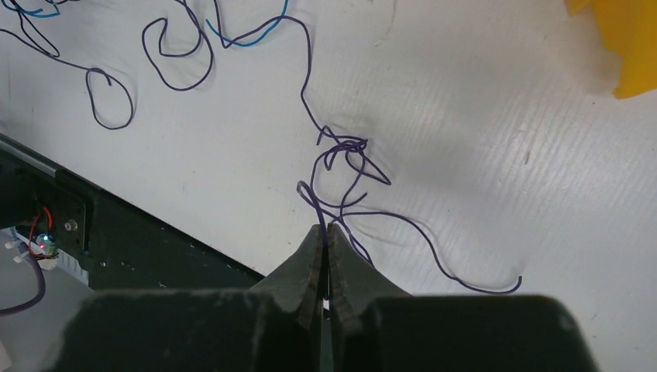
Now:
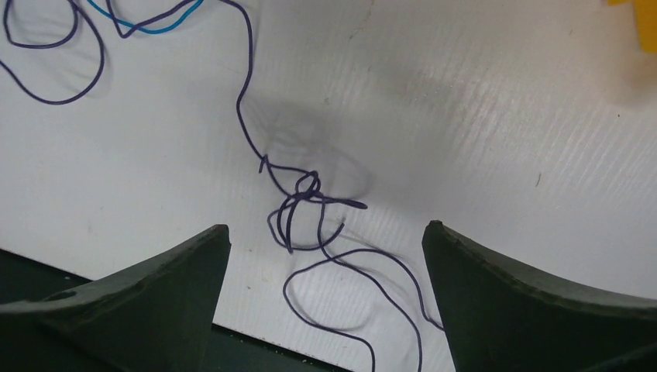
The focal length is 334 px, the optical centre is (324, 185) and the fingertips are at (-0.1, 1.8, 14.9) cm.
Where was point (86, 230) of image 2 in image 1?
[181, 189]
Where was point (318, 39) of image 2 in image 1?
[353, 48]
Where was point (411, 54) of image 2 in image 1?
[421, 57]
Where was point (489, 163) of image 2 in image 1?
[484, 142]
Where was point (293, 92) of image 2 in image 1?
[334, 86]
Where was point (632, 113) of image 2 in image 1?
[605, 100]
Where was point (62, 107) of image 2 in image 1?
[182, 94]
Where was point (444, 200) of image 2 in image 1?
[451, 174]
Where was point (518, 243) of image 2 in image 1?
[513, 214]
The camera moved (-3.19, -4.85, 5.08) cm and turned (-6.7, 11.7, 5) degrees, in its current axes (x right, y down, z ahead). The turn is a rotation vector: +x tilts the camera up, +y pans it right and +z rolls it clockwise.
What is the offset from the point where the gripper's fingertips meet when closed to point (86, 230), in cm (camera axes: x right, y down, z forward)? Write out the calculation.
Match in image 1: (181, 189)
Lens distortion: small
Without the rotation = (181, 189) rotated by (6.7, -11.7, -5) degrees = (90, 165)
Disparity in y = 165 − 230 = -65 px
Pixels from centre = 165 − 185 = -20 px
Depth = (focal length × move down − pixels from centre × move ahead) / disparity = (334 × (-4.85) − (-20) × 5.08) / (-65) = (-1619.9 − (-101.6)) / (-65) = -1518.3 / (-65) = 23.4 cm
Right of the camera = (x − centre x) × depth / focal length = (86 − 324) × 23.4 / 334 = -16.7 cm
Down from the camera = (y − centre y) × depth / focal length = (230 − 185) × 23.4 / 334 = 3.2 cm
From the fingertips = (right, down, depth) − fingertips = (-16.7, 3.2, 23.4) − (-0.1, 1.8, 14.9) = (-16.6, 1.4, 8.5) cm
Between the fingers? no
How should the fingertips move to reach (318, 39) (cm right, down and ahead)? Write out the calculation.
Match in image 1: (353, 48)
Lens distortion: small
Without the rotation = (353, 48) rotated by (6.7, -11.7, -5) degrees = (270, -1)
Disparity in x = 270 − 318 = -48 px
Pixels from centre = 270 − 324 = -54 px
Depth = (focal length × move right − pixels from centre × move ahead) / disparity = (334 × (-3.19) − (-54) × 5.08) / (-48) = (-1065.46 − (-274.32)) / (-48) = -791.14 / (-48) = 16.5 cm
Right of the camera = (x − centre x) × depth / focal length = (318 − 324) × 16.5 / 334 = -0.3 cm
Down from the camera = (y − centre y) × depth / focal length = (39 − 185) × 16.5 / 334 = -7.2 cm
From the fingertips = (right, down, depth) − fingertips = (-0.3, -7.2, 16.5) − (-0.1, 1.8, 14.9) = (-0.2, -9.0, 1.6) cm
Between the fingers? no
